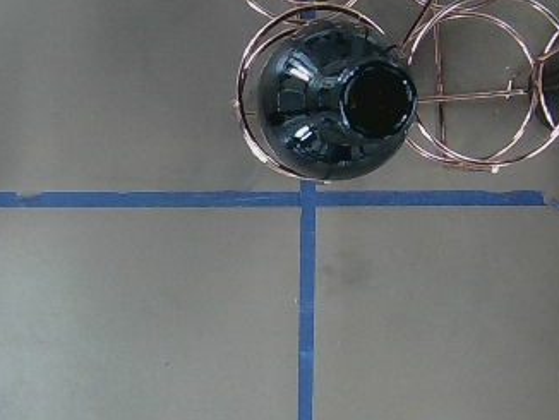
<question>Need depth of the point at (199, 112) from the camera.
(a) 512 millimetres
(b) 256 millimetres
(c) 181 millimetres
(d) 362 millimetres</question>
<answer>a</answer>
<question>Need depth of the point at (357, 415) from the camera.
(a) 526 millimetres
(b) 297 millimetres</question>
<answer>a</answer>
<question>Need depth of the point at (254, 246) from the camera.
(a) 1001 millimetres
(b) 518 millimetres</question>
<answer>b</answer>
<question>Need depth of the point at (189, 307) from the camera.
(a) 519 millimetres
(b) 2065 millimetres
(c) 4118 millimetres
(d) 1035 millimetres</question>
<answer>a</answer>
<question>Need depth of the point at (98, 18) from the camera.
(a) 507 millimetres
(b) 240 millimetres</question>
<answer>a</answer>
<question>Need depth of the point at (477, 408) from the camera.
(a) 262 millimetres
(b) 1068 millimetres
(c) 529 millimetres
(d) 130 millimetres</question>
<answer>c</answer>
